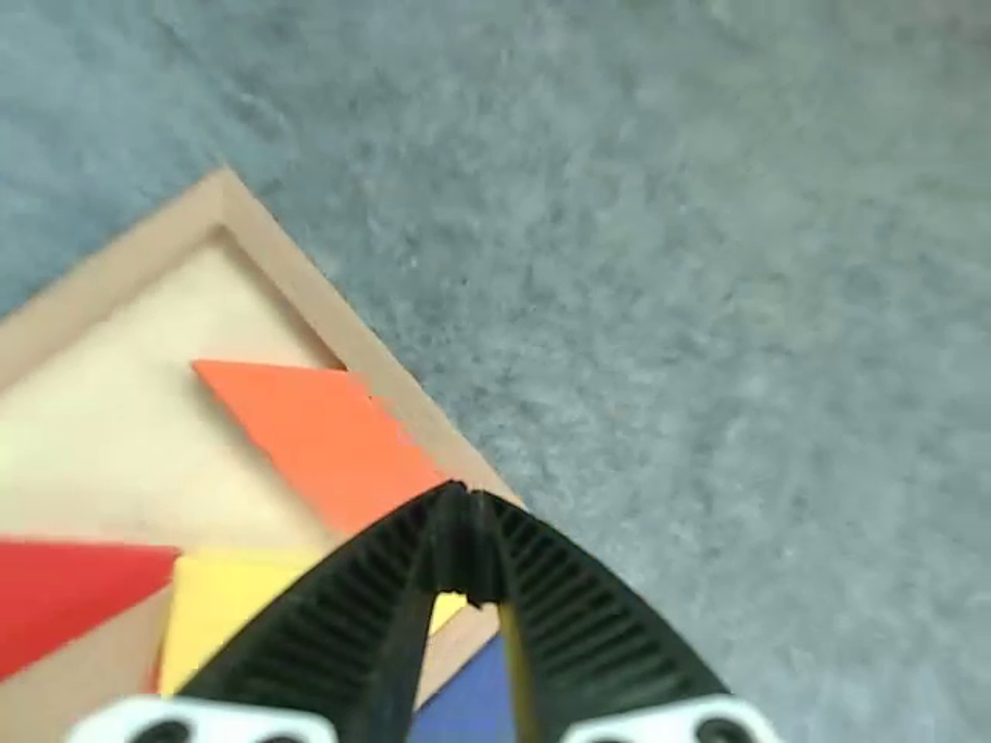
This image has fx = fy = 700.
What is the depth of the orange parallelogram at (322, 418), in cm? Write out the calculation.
Actual span ≈ 2.6 cm
Edges: (273, 462), (362, 384)
Apparent span = √((362 − 273)² + (462 − 384)²) = 118 px
Depth = focal length × actual span ÷ apparent span = 700 × 2.6 ÷ 118 = 15.4 cm
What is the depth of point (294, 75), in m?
0.176
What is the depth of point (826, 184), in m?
0.198
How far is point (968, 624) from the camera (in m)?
0.187
